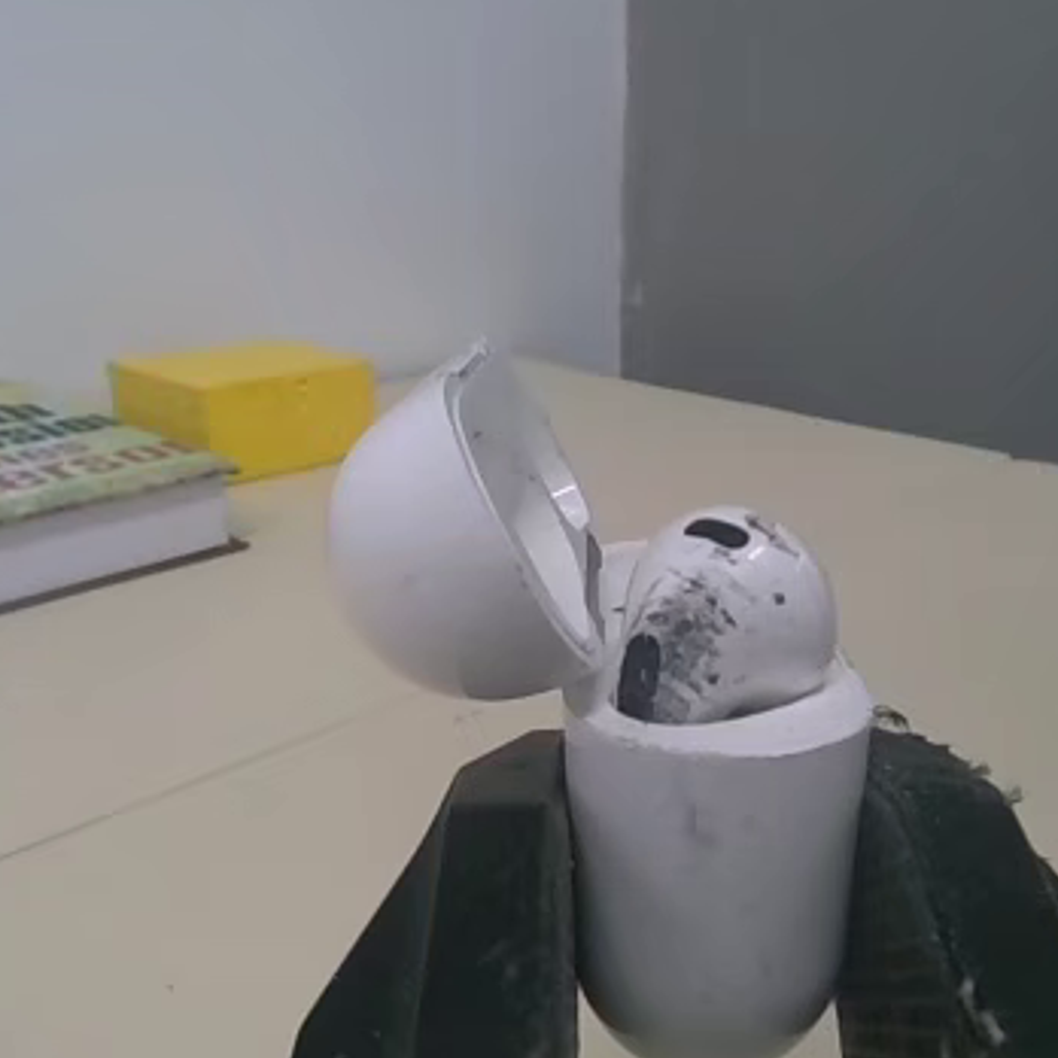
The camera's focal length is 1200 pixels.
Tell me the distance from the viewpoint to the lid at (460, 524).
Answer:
approx. 0.07 m
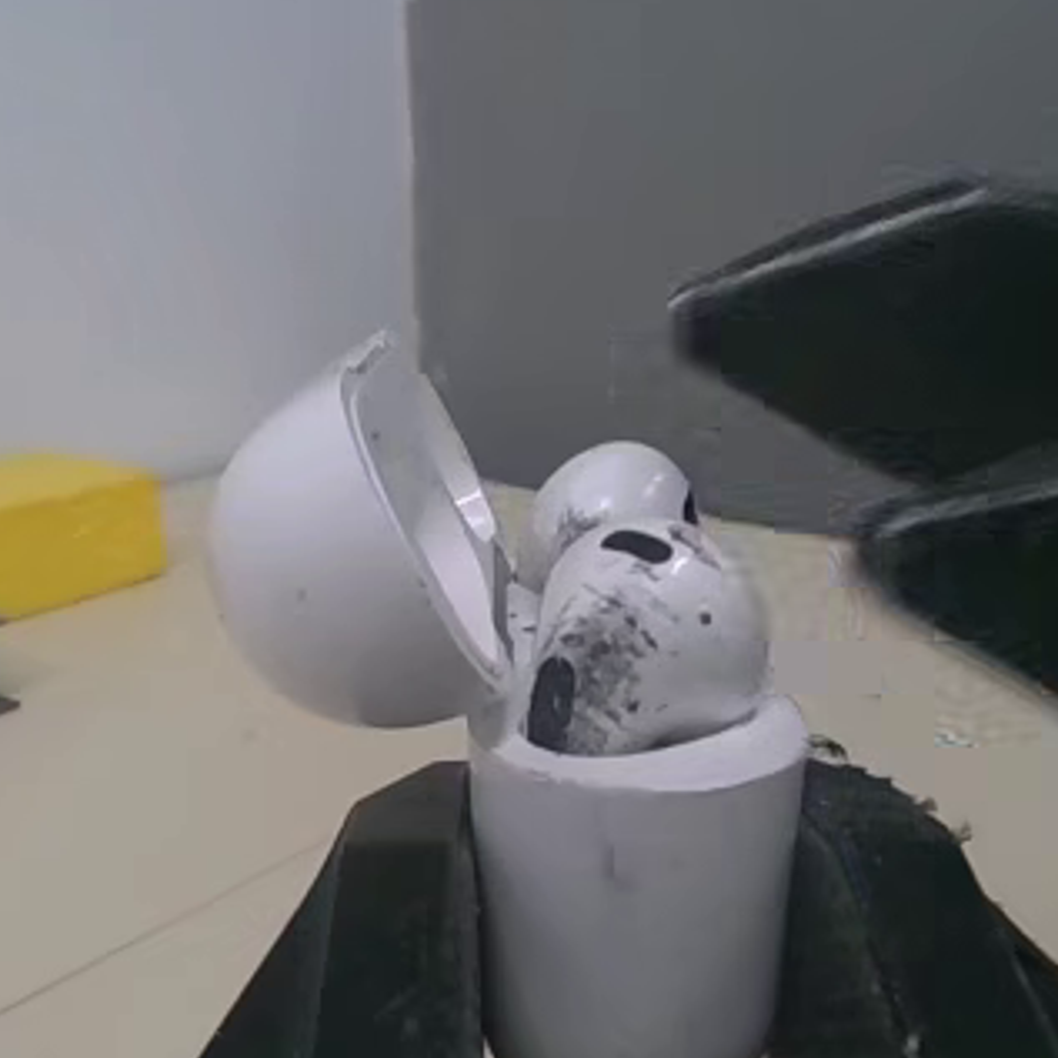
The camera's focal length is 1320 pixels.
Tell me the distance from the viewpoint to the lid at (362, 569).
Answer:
approx. 0.07 m
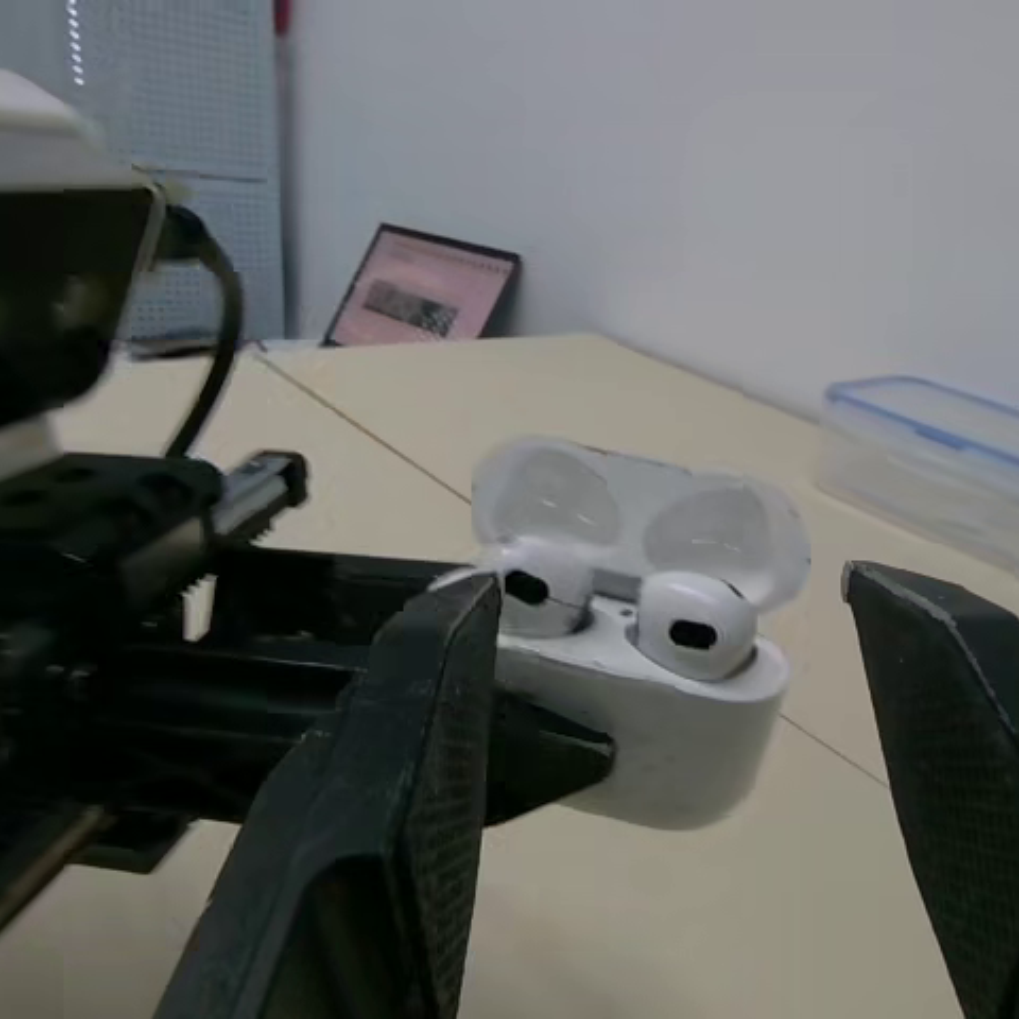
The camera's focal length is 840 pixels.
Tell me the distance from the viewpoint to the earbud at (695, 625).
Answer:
approx. 0.11 m
